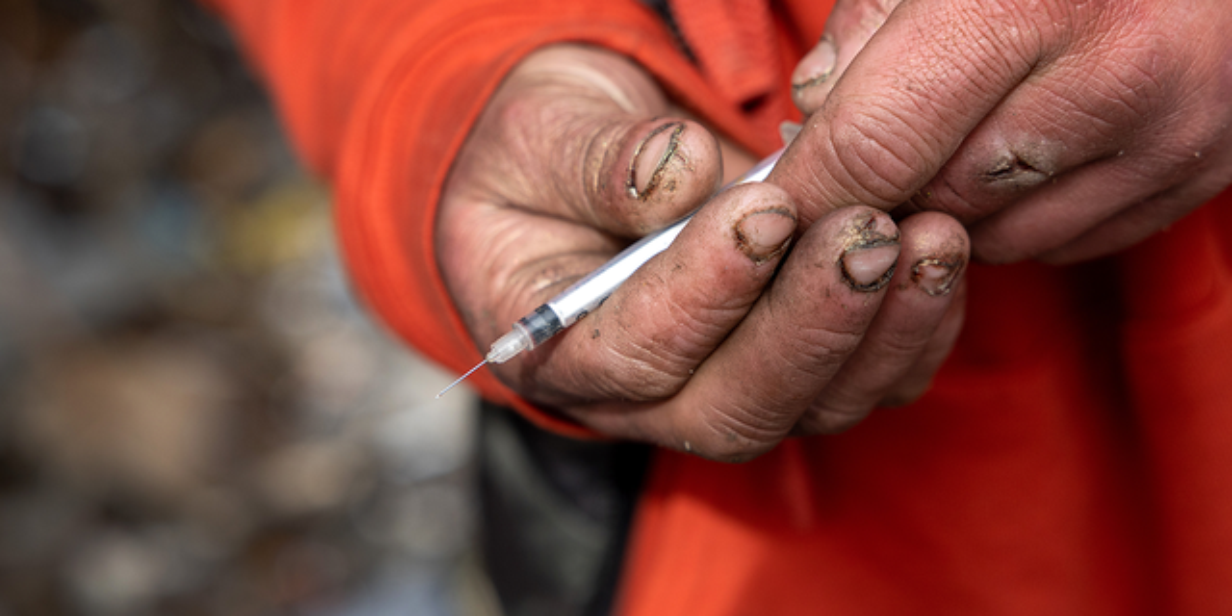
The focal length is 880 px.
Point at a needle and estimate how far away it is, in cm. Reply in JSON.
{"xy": [591, 287], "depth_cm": 18.5}
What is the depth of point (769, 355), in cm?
16.9
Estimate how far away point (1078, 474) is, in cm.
21.5
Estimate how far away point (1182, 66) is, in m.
0.156
